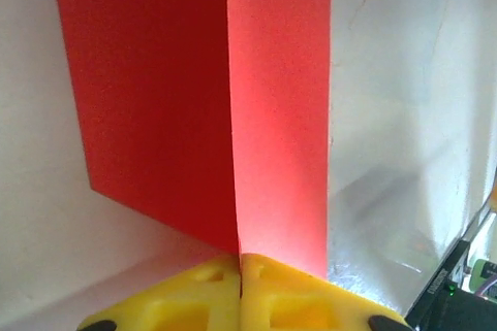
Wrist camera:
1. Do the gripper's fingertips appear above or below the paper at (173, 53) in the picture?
below
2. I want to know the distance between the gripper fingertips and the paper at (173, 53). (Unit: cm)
5.3
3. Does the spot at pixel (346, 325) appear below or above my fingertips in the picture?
below
